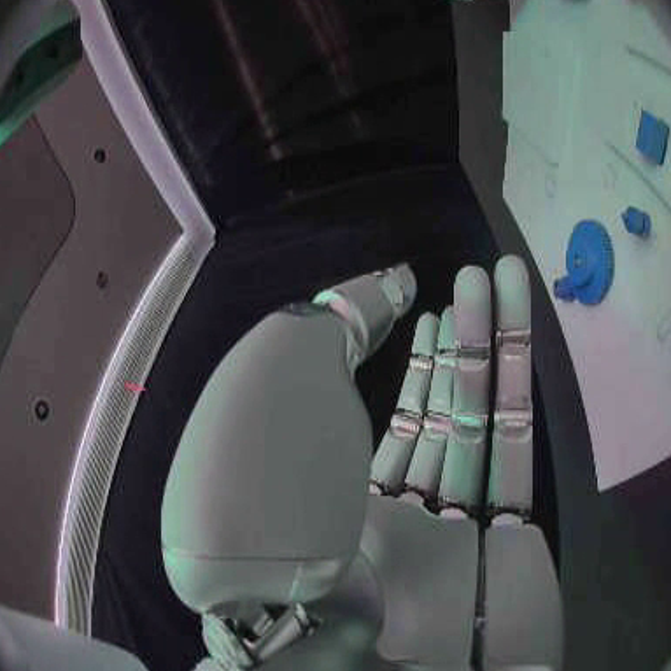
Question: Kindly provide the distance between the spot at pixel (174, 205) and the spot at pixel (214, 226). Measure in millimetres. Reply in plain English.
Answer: A straight line from the spot at pixel (174, 205) to the spot at pixel (214, 226) would be 353 millimetres long.

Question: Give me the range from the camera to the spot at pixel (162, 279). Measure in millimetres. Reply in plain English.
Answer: The spot at pixel (162, 279) has a depth from the camera of 1303 millimetres.

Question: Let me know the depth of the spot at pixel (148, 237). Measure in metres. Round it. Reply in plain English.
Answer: Measured from the camera, the spot at pixel (148, 237) is 1.32 metres away.

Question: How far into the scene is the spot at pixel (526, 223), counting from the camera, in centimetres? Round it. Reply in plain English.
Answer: Looking through the camera, the spot at pixel (526, 223) is about 26 centimetres away.

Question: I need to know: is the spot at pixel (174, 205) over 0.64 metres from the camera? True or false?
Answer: True

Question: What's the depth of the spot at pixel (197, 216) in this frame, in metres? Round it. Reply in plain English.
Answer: From the viewpoint of this photo, the spot at pixel (197, 216) is 1.60 metres away.

